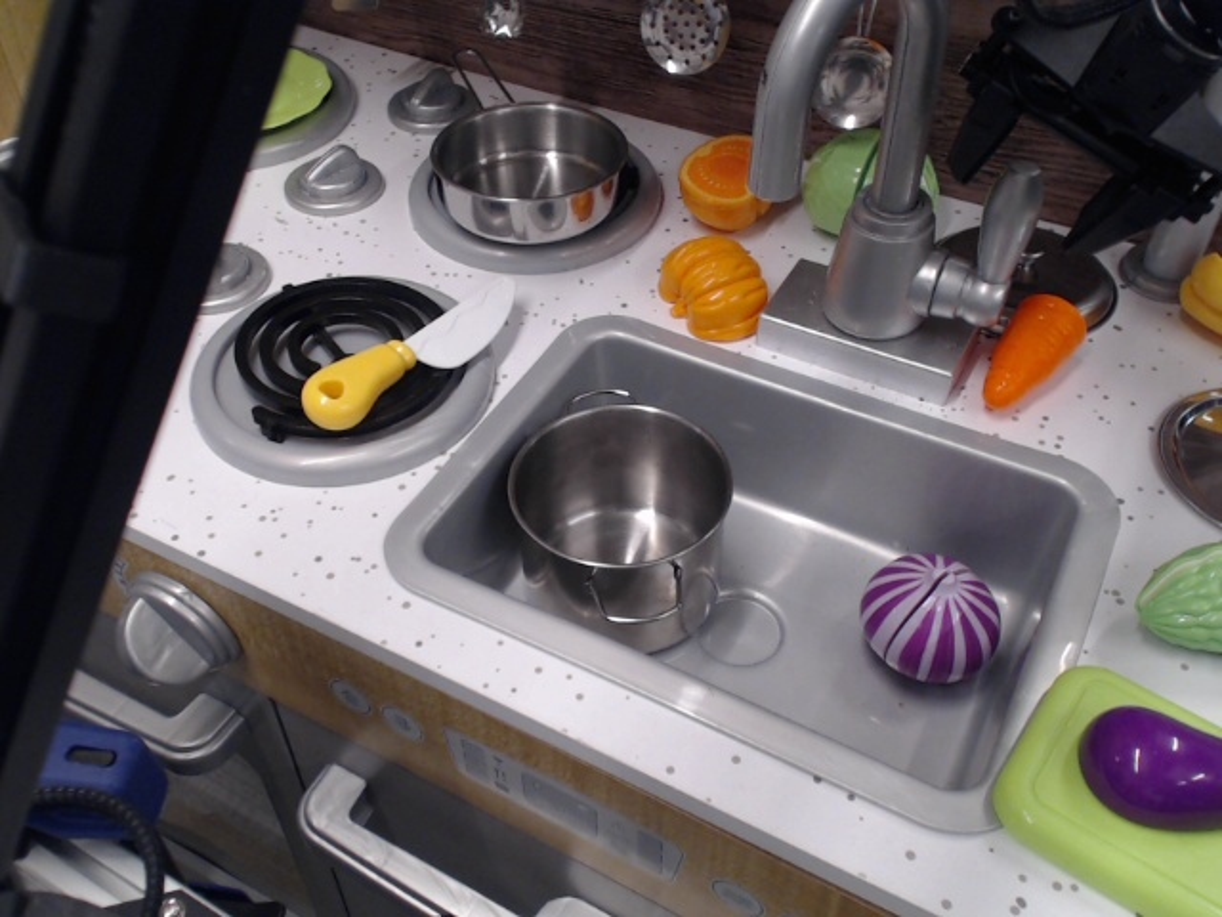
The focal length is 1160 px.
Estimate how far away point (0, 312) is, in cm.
13.5
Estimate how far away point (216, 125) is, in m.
0.132
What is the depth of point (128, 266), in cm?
13.5
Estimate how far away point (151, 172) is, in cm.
13.1
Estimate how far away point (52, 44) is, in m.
0.127
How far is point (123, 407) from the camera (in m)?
0.146
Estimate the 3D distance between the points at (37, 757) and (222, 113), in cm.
10.1
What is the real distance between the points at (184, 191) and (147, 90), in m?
0.013
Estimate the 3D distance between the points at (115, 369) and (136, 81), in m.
0.036
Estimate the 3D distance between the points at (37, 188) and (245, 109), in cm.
2.4
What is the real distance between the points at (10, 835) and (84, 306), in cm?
9.1
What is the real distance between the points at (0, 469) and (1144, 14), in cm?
36.1
